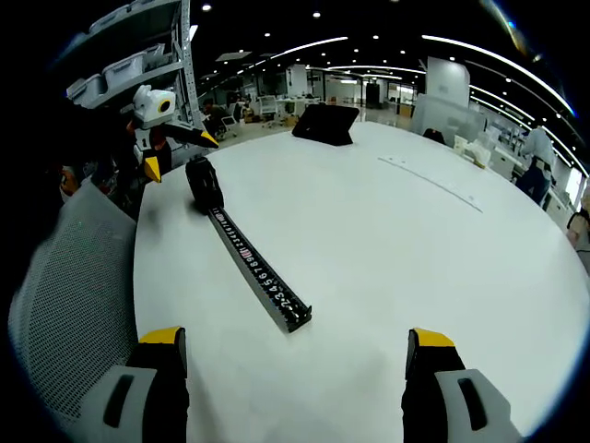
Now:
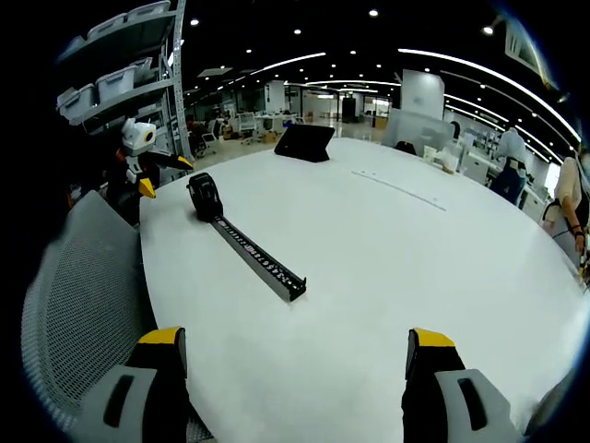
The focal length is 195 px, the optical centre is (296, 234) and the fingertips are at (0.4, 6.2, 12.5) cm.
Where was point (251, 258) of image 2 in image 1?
[242, 261]
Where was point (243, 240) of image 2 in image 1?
[238, 238]
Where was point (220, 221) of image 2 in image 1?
[218, 215]
